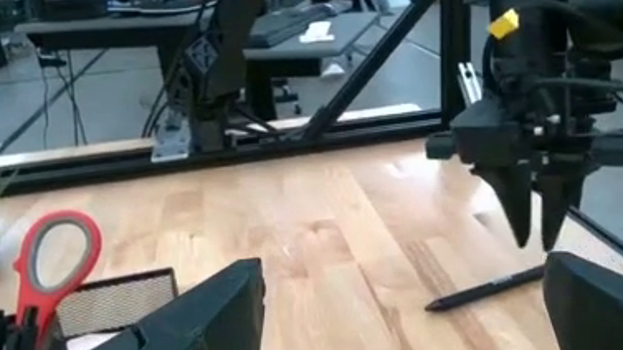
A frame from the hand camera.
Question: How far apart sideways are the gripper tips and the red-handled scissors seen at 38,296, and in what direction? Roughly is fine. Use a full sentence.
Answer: Lining my fingers up with the red-handled scissors seen at 38,296 takes a sideways move of 17 cm left.

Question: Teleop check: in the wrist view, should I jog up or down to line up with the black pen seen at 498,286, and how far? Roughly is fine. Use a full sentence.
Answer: From the hand camera's perspective, the black pen seen at 498,286 is offset from the gripper centerline by 18 cm down.

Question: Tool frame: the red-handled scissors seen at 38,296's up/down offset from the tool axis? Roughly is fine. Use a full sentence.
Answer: The up/down offset of the red-handled scissors seen at 38,296 from the tool axis, in the gripper's frame, is 10 cm down.

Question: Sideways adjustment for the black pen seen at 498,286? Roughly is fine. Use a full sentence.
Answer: The lateral shift required before the jaws line up with the black pen seen at 498,286 is 11 cm right.

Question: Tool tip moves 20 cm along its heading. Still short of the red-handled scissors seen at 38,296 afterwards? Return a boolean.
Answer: False

